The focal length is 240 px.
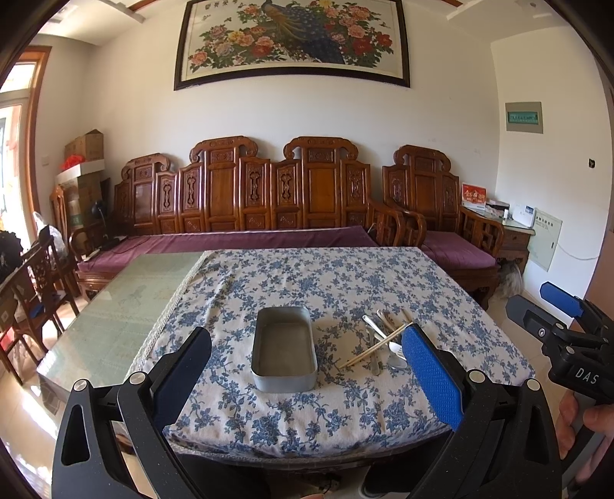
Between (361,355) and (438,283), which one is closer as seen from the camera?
(361,355)

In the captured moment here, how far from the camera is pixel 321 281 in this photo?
0.775 metres

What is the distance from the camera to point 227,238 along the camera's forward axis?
1467 mm

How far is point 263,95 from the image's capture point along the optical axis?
1367 millimetres

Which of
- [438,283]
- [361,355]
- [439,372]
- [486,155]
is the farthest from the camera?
[486,155]

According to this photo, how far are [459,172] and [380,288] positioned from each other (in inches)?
63.79

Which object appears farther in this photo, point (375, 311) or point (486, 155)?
point (486, 155)

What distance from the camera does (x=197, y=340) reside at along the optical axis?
10.1cm

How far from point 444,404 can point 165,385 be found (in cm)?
10.7

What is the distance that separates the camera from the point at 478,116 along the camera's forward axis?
139.4 cm

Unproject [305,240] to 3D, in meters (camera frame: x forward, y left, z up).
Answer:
(1.409, 0.008, 0.121)

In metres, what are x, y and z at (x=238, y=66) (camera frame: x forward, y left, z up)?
(1.230, 0.500, 1.422)

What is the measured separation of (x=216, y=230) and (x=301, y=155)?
80.2cm

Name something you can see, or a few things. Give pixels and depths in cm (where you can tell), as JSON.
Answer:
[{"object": "carved wooden bench", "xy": [246, 200], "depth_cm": 158.0}, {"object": "glass-topped table", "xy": [127, 303]}, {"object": "cloth", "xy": [326, 284], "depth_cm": 75.8}, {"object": "armchair", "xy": [441, 215], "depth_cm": 163.7}, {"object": "empty grey metal tin", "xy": [284, 347], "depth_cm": 50.8}]

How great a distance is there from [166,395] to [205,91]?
6.369 feet

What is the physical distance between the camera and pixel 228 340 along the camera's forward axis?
52.0cm

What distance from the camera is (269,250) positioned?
1001 mm

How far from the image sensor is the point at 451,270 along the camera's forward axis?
3.743ft
